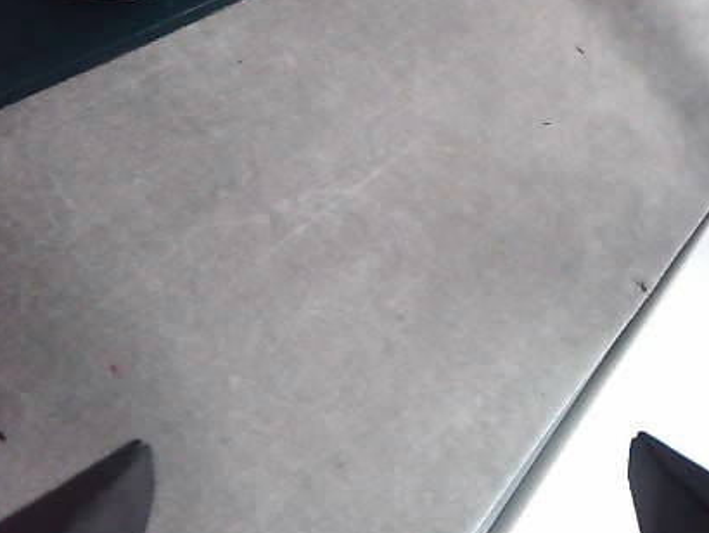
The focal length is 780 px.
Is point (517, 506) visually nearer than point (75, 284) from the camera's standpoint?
No

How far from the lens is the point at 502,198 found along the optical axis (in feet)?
1.359

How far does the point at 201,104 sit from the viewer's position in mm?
361

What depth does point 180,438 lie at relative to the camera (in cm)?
29.7

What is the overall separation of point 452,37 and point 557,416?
22.2cm

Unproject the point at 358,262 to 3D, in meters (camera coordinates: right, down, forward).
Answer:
(0.002, -0.002, 0.361)

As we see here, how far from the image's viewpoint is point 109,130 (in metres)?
0.338

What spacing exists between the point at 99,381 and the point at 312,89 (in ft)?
0.584

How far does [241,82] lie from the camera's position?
0.376 metres

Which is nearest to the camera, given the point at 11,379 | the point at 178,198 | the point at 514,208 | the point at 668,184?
the point at 11,379

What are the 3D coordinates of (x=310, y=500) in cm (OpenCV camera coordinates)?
(-1.7, 9.1, 30.7)

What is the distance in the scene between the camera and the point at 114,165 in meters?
0.332

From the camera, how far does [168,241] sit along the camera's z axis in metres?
0.328

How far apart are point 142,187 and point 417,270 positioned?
12.9cm

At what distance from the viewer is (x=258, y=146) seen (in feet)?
1.196

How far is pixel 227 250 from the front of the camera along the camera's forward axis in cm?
33.7

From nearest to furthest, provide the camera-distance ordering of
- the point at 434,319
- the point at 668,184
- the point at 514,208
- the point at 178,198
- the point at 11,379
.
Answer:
the point at 11,379
the point at 178,198
the point at 434,319
the point at 514,208
the point at 668,184

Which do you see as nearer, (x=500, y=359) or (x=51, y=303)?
(x=51, y=303)

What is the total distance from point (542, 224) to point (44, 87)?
249mm

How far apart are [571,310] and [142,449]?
0.314 m

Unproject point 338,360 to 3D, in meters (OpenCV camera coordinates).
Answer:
(-0.007, 0.040, 0.336)

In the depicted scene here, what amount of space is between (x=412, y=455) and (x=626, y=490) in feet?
0.378

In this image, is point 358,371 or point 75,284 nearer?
point 75,284
